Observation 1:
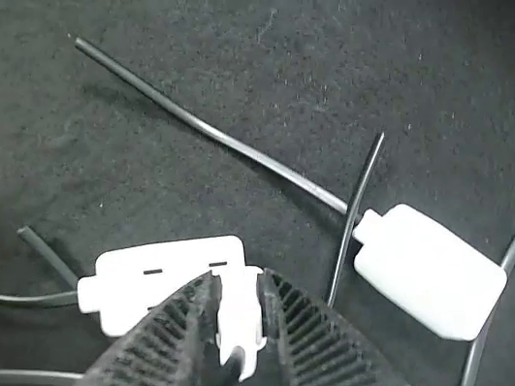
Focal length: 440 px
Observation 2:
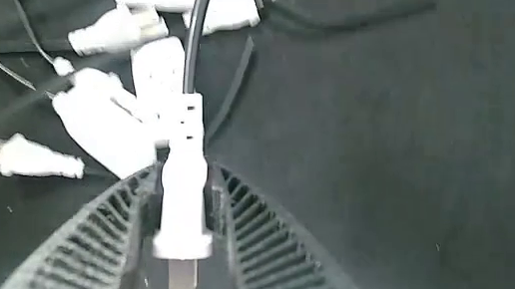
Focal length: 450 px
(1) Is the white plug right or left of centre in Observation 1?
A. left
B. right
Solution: B
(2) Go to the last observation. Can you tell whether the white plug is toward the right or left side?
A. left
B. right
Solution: A
